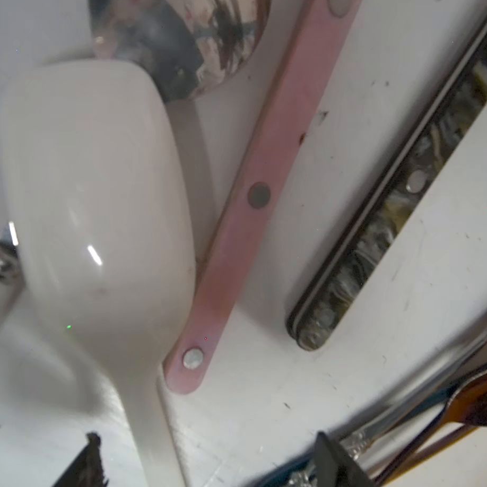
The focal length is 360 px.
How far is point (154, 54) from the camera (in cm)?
7.3
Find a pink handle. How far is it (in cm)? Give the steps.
Pixel: (302, 77)
Edges: (245, 156), (288, 173)
Size in the image = √((288 - 245)² + (173 - 156)²) = 46 px
True size ≈ 1.2 cm
Depth = focal length · true size / size in the image = 360 · 1.2 / 46 = 9.4 cm
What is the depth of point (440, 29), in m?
0.103
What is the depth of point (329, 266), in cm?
11.0
